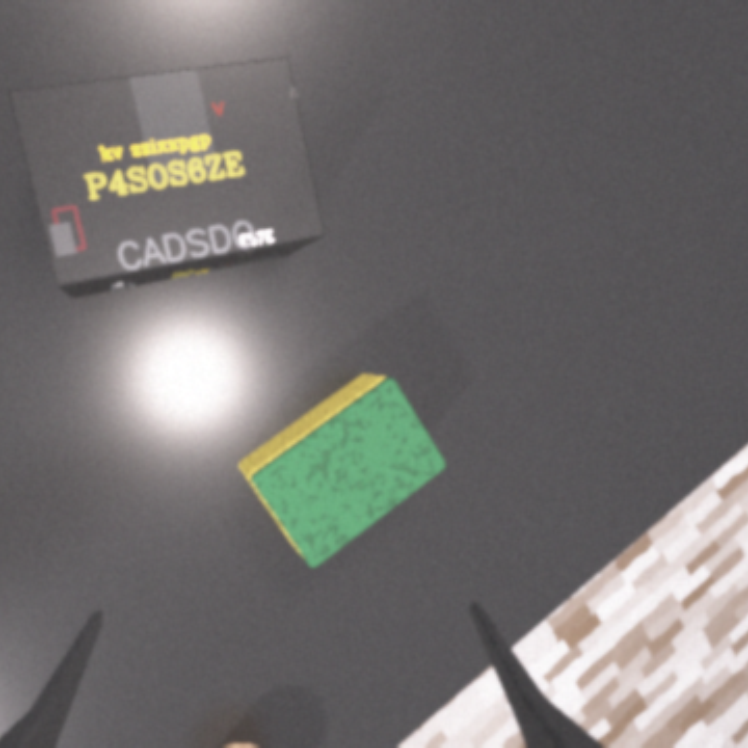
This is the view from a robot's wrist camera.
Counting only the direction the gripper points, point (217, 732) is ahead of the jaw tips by 13.2 centimeters.
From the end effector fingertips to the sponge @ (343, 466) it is 14.1 centimeters.
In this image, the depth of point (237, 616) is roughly 34.0 centimeters.
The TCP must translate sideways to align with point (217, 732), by 3.6 centimeters to the left.
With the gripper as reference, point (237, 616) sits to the left.
